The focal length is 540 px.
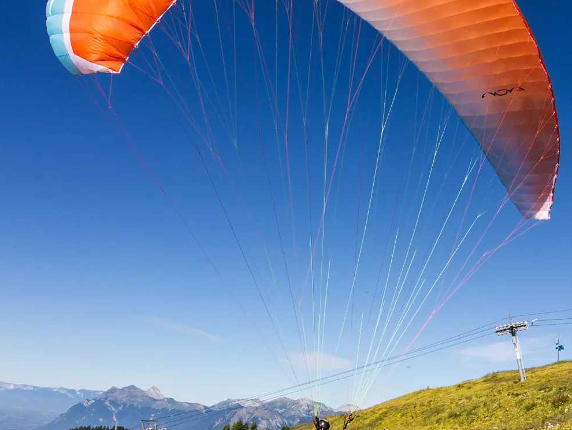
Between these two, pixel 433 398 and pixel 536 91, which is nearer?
pixel 536 91

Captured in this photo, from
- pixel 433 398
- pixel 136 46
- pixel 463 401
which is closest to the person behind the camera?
pixel 136 46

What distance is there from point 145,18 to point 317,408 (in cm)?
797

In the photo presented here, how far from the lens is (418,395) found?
54.4 metres

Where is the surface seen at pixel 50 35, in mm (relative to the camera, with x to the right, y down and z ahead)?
(-3481, -2697, 8939)

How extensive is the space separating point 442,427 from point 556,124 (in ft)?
75.8

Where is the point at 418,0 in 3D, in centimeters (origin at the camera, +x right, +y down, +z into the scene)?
(302, -482, 1214)

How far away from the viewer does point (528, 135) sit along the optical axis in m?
13.1

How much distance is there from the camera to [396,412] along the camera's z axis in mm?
43853

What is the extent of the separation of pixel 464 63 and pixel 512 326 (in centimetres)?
4007

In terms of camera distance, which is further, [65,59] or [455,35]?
[455,35]

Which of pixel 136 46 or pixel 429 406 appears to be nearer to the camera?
pixel 136 46

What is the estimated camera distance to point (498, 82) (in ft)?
41.2

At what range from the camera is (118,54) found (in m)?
8.45

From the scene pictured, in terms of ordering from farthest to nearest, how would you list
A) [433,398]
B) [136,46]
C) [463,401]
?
1. [433,398]
2. [463,401]
3. [136,46]

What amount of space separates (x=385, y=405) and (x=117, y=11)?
2025 inches

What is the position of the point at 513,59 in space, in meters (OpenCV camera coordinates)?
(5.27, -3.58, 12.06)

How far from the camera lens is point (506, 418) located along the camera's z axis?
85.2ft

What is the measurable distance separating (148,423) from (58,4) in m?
55.2

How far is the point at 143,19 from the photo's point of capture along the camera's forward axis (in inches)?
337

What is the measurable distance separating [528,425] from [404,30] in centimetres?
1388

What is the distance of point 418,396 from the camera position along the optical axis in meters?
54.1

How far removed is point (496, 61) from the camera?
40.3 ft
